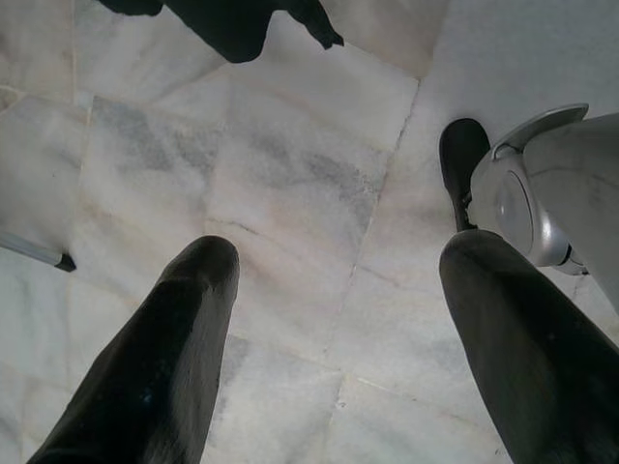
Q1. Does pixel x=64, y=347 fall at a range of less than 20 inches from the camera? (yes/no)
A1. No.

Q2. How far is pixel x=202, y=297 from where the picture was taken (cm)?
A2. 7.1

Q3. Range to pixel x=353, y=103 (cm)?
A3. 58.2

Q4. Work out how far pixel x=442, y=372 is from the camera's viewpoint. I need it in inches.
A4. 24.8

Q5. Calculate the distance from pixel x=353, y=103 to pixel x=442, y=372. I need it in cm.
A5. 44.8

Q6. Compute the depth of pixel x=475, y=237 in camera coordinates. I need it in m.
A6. 0.093

